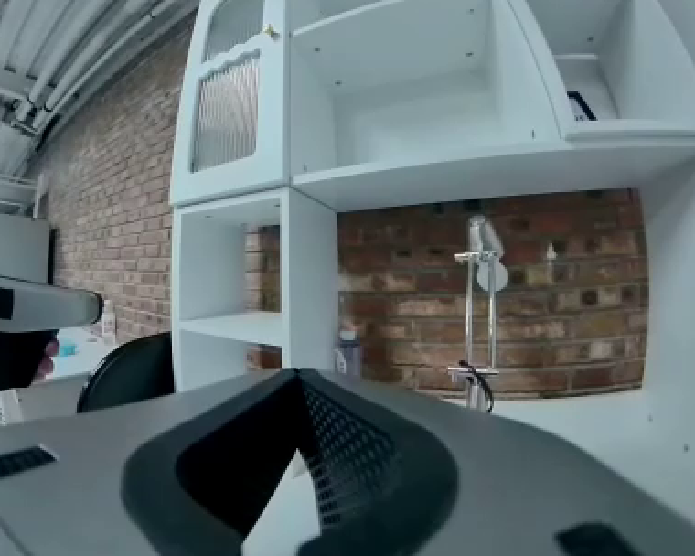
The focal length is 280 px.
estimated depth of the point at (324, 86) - 0.550 m
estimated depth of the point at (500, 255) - 0.371 m
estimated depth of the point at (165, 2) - 0.777 m
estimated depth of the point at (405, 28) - 0.399 m
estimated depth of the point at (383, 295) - 0.663 m
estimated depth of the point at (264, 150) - 0.401 m
